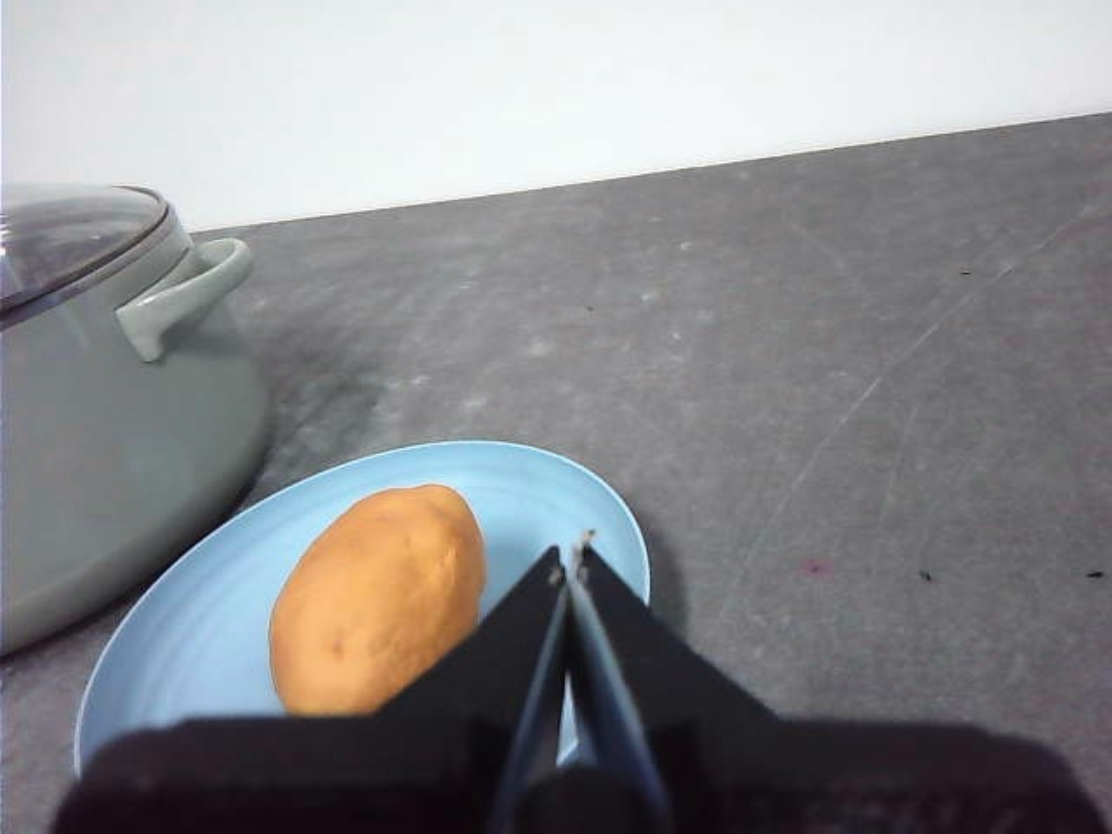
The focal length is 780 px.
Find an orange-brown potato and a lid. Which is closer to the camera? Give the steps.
Orange-brown potato: at (379, 598), depth: about 24.0 cm
Lid: at (37, 242), depth: about 41.9 cm
Compare the depths: 24.0 < 41.9
Closer to the camera: orange-brown potato
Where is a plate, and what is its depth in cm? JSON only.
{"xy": [186, 655], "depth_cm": 29.9}
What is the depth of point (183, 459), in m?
0.339
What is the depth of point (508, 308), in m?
0.541
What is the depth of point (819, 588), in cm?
28.1
